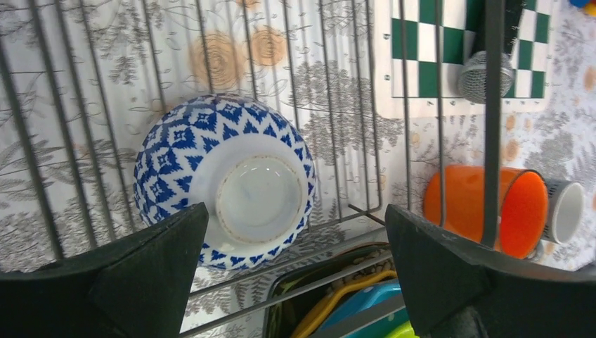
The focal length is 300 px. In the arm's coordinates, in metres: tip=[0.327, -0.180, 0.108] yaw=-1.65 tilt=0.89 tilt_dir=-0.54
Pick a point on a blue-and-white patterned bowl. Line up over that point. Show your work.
Blue-and-white patterned bowl: pixel (224, 158)
Where the gripper would land: (277, 202)
Gap right in the image ≈ -0.028 m
Gap up in the image ≈ 0.025 m
Image right, in the arm's axes = (cos(yaw), sin(yaw)) = (cos(-1.65), sin(-1.65)) = (-0.079, -0.997)
Image up, in the arm's axes = (-sin(yaw), cos(yaw)) = (0.997, -0.079)
Move = gap right * image right + gap up * image up = -0.028 * (-0.079, -0.997) + 0.025 * (0.997, -0.079) = (0.027, 0.026) m
Goal = tip + move = (0.327, -0.180) + (0.027, 0.026) = (0.354, -0.154) m
Distance to move = sqrt(0.027^2 + 0.026^2) = 0.037 m
Lined up before moving (within 0.02 m)? 0.037 >= 0.02, so no
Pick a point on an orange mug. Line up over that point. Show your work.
Orange mug: pixel (522, 188)
Where the gripper would land: (277, 202)
Gap right in the image ≈ 0.279 m
Gap up in the image ≈ -0.013 m, after correcting for the viewing angle (in raw pixels, the point is above the landing spot)
Image right, in the arm's axes = (cos(yaw), sin(yaw)) = (cos(-1.65), sin(-1.65)) = (-0.079, -0.997)
Image up, in the arm's axes = (-sin(yaw), cos(yaw)) = (0.997, -0.079)
Move = gap right * image right + gap up * image up = 0.279 * (-0.079, -0.997) + (-0.013) * (0.997, -0.079) = (-0.035, -0.277) m
Goal = tip + move = (0.327, -0.180) + (-0.035, -0.277) = (0.292, -0.457) m
Distance to move = sqrt((-0.035)^2 + (-0.277)^2) = 0.279 m
Lined up before moving (within 0.02 m)? 0.279 >= 0.02, so no
